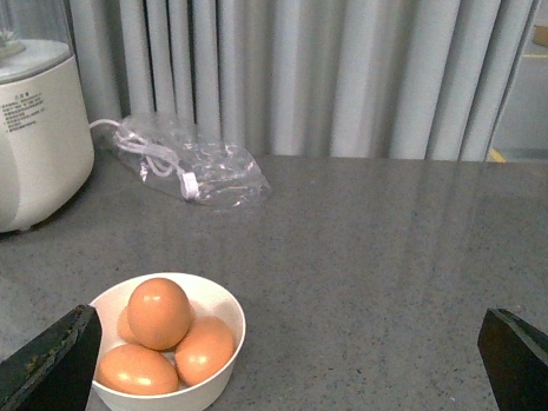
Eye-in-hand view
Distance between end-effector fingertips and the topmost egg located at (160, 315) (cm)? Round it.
The gap is 24 centimetres.

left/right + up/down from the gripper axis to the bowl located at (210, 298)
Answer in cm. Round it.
Go 3 centimetres to the left and 17 centimetres down.

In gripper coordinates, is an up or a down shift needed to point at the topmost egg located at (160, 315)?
Shift down.

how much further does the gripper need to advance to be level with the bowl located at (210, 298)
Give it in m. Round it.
Approx. 0.21 metres.

